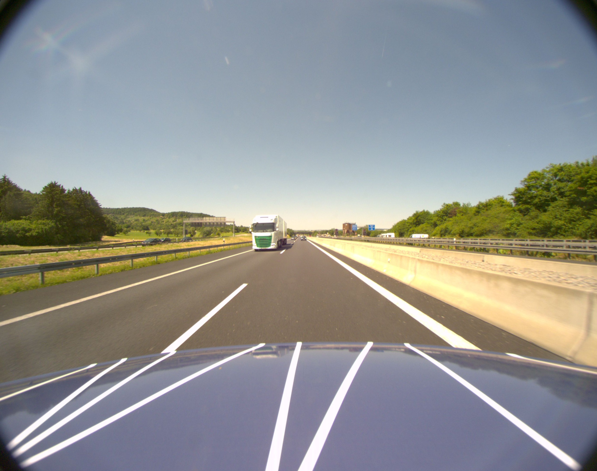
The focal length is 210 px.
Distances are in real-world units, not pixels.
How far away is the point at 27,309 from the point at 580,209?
5480 cm

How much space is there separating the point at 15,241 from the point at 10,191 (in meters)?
16.1

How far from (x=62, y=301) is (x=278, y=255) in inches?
515

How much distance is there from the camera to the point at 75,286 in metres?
7.93

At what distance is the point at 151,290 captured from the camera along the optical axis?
6.85 metres

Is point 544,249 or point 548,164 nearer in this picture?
point 544,249

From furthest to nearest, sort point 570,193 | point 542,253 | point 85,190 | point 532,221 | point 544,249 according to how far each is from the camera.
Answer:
point 85,190 > point 532,221 > point 570,193 > point 542,253 > point 544,249

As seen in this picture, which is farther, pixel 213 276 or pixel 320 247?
pixel 320 247

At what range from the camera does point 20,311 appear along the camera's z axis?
520cm

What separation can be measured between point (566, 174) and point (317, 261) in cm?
5128

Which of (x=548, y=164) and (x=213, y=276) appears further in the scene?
(x=548, y=164)

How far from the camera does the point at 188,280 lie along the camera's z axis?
844cm

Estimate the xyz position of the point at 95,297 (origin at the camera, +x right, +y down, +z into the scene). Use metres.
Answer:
(-6.06, 1.77, 6.23)

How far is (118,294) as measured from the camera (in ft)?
21.4

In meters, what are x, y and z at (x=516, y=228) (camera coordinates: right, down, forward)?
(40.96, -1.87, 39.54)

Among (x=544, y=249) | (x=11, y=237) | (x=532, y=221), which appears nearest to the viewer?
(x=544, y=249)

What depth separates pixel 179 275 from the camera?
9.61m

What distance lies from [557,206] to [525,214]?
747 centimetres

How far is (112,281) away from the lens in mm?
8531

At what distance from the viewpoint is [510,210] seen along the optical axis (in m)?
48.5

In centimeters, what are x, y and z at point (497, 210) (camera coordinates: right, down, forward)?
(4810, -671, 5096)

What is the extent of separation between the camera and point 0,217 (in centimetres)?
5240

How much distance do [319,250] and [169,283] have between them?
14562 mm
